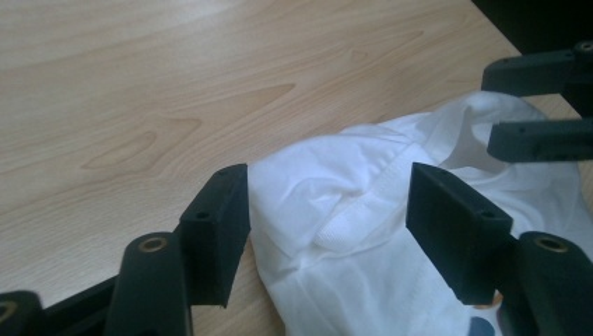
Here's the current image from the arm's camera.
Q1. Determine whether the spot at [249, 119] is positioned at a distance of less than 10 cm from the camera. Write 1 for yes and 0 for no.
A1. 0

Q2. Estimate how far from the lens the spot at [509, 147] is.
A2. Roughly 13.3 cm.

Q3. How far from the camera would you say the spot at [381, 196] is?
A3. It's roughly 14.0 cm from the lens.

